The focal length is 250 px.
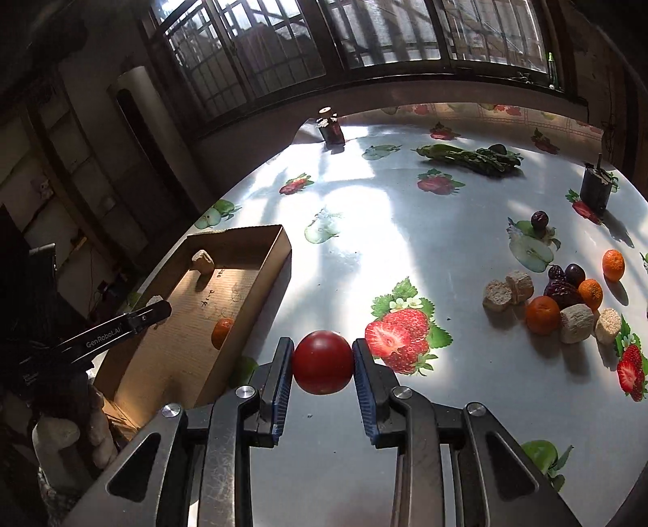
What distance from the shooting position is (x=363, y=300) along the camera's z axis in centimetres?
22.9

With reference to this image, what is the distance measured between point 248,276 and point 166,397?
179mm

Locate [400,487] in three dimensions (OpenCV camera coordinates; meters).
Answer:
(0.020, 0.051, 0.043)

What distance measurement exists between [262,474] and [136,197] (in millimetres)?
2023

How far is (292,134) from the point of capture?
1.32 metres

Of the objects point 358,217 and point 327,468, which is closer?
point 327,468

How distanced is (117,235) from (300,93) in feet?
5.38

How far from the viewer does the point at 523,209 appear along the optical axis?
0.24 m

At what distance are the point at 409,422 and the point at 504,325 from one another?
162mm

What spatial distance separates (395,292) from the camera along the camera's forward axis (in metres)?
0.22

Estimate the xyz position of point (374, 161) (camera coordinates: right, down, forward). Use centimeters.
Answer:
(10.3, -22.5, 42.9)

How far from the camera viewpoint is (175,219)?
1.73 m

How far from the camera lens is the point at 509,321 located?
0.16 m

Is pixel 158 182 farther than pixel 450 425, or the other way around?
pixel 158 182

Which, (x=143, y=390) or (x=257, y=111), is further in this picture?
(x=257, y=111)

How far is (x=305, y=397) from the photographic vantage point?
0.599 ft

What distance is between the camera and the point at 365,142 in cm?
52.3
